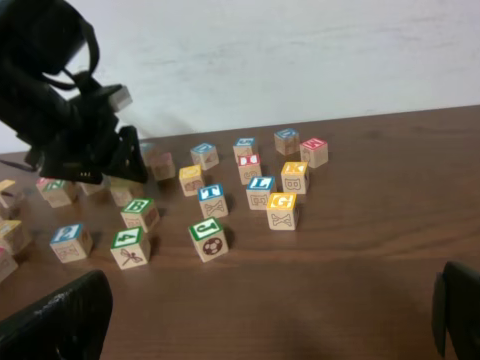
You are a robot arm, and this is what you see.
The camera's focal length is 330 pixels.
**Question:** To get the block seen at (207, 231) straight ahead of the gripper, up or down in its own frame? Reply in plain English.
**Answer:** It's down in the gripper's frame.

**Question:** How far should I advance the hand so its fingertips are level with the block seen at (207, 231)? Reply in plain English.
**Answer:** 8.1 inches more.

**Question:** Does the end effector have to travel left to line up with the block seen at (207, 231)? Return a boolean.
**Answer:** True

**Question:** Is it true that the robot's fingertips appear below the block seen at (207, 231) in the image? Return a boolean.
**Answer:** True.

